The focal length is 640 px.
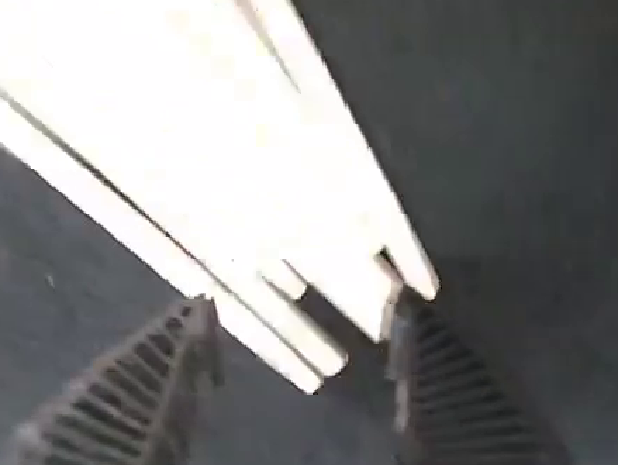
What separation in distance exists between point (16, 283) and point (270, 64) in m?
0.075

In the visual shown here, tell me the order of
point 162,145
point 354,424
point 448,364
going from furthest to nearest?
point 354,424, point 162,145, point 448,364

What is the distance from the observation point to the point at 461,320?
0.156 metres

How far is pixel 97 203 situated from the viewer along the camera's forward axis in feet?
0.445

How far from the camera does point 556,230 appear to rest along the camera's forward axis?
14.9cm

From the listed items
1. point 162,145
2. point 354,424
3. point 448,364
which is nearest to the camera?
point 448,364

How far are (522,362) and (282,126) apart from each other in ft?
0.280

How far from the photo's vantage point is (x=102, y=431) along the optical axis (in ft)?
0.301

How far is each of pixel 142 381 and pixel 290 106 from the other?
6.3 cm

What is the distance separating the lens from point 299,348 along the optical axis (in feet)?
0.503

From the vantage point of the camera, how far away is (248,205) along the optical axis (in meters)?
0.140

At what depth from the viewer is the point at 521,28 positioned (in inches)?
5.14

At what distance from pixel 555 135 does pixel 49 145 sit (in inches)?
4.20

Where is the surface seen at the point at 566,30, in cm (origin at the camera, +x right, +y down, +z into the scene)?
(5.1, -4.0, 13.2)

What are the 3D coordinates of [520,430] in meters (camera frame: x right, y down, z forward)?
(0.030, 0.028, 0.095)

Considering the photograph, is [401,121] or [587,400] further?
[587,400]

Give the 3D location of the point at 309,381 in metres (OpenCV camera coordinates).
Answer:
(0.000, 0.036, 0.157)

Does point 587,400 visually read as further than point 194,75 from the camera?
Yes

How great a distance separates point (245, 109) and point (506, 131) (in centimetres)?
5.5

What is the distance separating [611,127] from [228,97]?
3.21 inches

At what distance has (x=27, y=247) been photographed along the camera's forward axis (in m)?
0.138

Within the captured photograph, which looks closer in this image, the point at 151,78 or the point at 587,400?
the point at 151,78

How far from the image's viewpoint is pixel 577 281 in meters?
0.154
